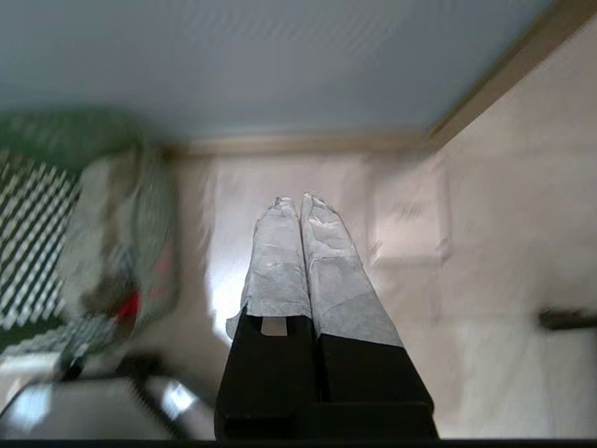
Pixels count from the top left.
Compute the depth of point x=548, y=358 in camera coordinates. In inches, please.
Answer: 33.3
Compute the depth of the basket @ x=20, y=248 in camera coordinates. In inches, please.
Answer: 26.8
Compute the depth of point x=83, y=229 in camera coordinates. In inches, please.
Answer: 28.3
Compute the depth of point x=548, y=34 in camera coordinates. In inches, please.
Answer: 19.6
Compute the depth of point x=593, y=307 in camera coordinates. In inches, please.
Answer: 34.1
